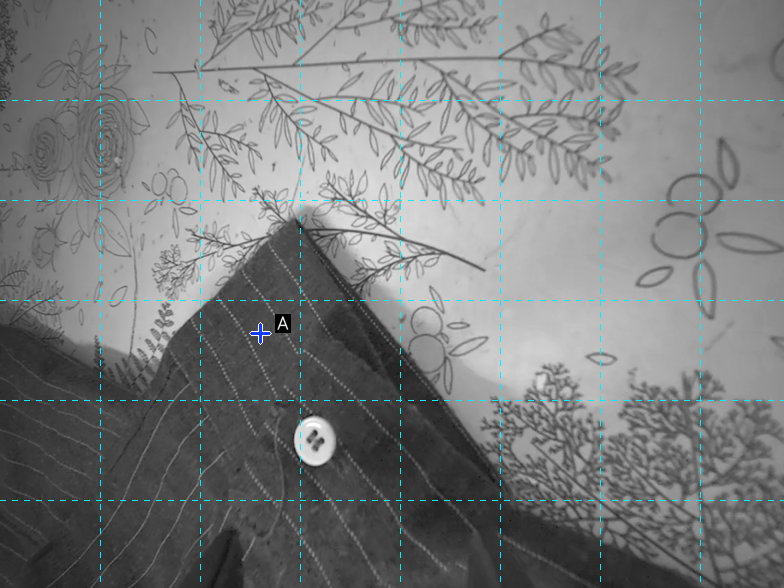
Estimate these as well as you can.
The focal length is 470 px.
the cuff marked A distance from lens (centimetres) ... 14
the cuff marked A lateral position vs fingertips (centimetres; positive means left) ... 3
